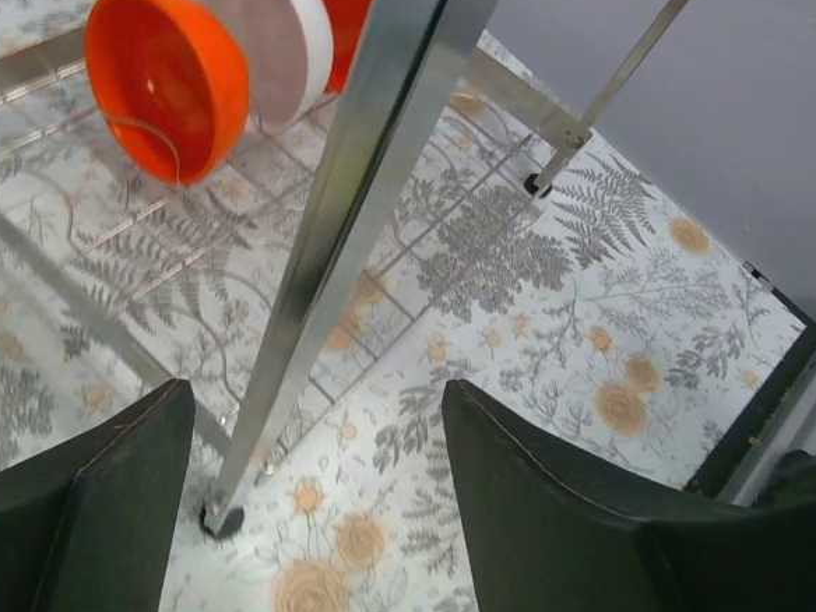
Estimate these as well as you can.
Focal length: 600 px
Can you estimate how wide the orange-red bowl at (168, 69) actually is? 0.112 m
How far is the orange-red bowl at (168, 69) from where the picture was taken? 0.375 m
